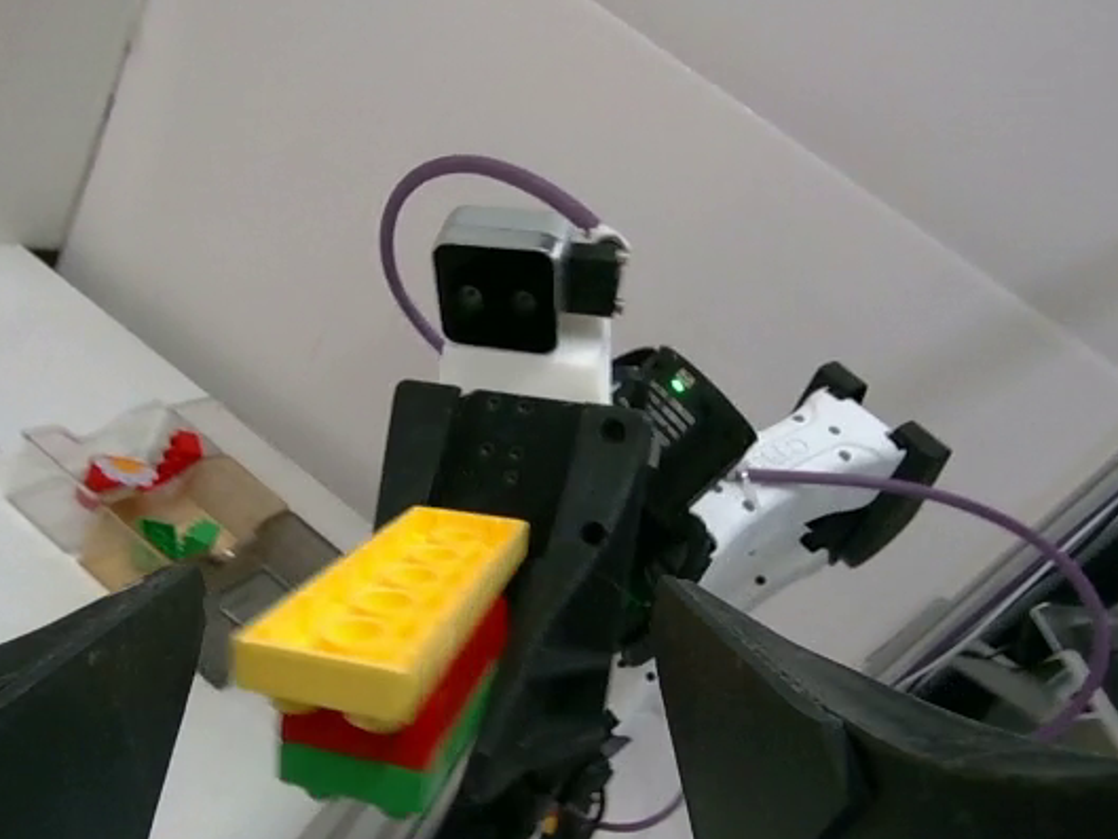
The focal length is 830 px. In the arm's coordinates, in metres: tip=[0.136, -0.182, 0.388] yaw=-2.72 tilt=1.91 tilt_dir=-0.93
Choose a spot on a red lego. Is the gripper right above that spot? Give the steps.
Red lego: pixel (406, 749)
Going straight down, the gripper lands at: (404, 616)
Offset right in the picture ≈ 0.012 m
Offset up in the picture ≈ -0.011 m
Picture right, in the arm's axes = (cos(yaw), sin(yaw)) = (cos(-2.72), sin(-2.72)) = (-0.912, -0.409)
Picture up, in the arm's axes = (-sin(yaw), cos(yaw)) = (0.409, -0.912)
Move = offset right × picture right + offset up × picture up = 0.012 × (-0.912, -0.409) + (-0.011) × (0.409, -0.912) = (-0.015, 0.005) m
Goal = tip + move = (0.136, -0.182) + (-0.015, 0.005) = (0.121, -0.177) m
Length of the move = √((-0.015)² + 0.005²) = 0.016 m
Lined up (within 0.02 m)? 0.016 < 0.02, so yes
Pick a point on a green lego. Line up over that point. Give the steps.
Green lego: pixel (402, 791)
Going straight down, the gripper lands at: (404, 616)
Offset right in the picture ≈ 0.015 m
Offset up in the picture ≈ -0.013 m
Picture right, in the arm's axes = (cos(yaw), sin(yaw)) = (cos(-2.72), sin(-2.72)) = (-0.912, -0.409)
Picture up, in the arm's axes = (-sin(yaw), cos(yaw)) = (0.409, -0.912)
Move = offset right × picture right + offset up × picture up = 0.015 × (-0.912, -0.409) + (-0.013) × (0.409, -0.912) = (-0.019, 0.006) m
Goal = tip + move = (0.136, -0.182) + (-0.019, 0.006) = (0.117, -0.176) m
Length of the move = √((-0.019)² + 0.006²) = 0.01992 m
Lined up before moving (within 0.02 m)? 0.01992 < 0.02, so yes
